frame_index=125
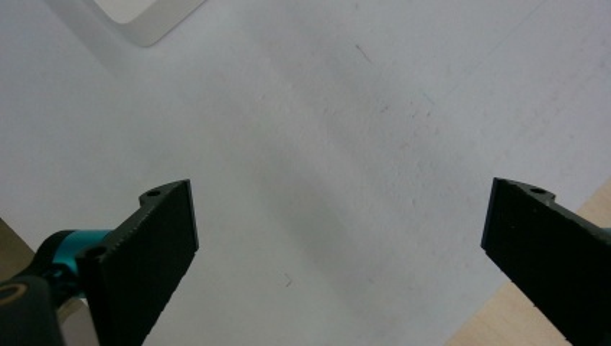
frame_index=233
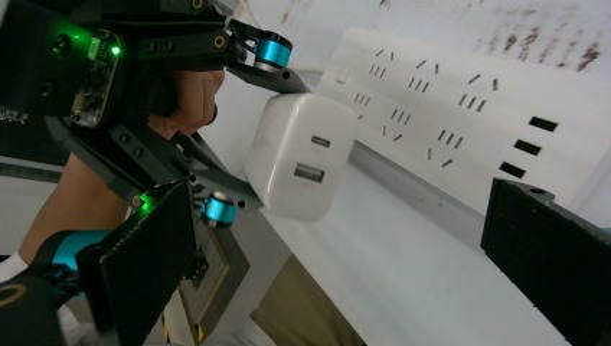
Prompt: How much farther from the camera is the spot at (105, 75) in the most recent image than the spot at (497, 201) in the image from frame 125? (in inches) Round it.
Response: 2 inches

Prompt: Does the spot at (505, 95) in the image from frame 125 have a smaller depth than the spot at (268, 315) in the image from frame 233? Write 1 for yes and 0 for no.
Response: 1

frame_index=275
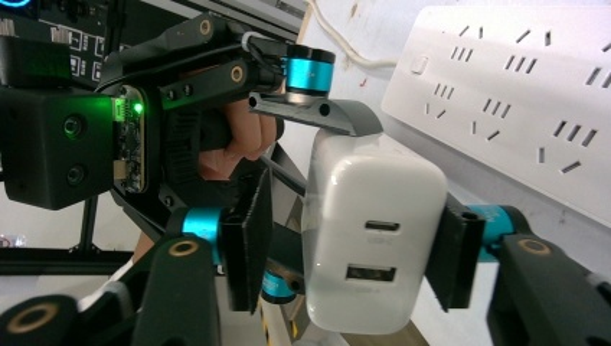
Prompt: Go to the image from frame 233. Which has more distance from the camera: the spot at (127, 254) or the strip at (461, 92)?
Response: The strip at (461, 92)

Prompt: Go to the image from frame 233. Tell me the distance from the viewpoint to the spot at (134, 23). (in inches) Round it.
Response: About 6 inches

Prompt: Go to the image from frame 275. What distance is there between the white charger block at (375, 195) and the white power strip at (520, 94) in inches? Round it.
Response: About 6 inches

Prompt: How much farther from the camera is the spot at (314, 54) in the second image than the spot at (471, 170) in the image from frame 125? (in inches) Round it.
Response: 6 inches

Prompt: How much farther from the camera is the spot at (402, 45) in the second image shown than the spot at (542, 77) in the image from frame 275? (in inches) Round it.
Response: 3 inches

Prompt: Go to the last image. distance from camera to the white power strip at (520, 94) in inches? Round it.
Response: About 7 inches

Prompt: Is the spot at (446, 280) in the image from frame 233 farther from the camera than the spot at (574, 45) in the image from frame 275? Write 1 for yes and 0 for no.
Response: 1

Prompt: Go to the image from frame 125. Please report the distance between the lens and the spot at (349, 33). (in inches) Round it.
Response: About 8 inches

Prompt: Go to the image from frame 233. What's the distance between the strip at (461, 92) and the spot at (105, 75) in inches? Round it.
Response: About 8 inches

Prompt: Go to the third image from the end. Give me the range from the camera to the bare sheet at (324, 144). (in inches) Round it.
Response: About 8 inches

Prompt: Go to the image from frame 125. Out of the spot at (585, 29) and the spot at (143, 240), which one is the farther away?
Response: The spot at (585, 29)

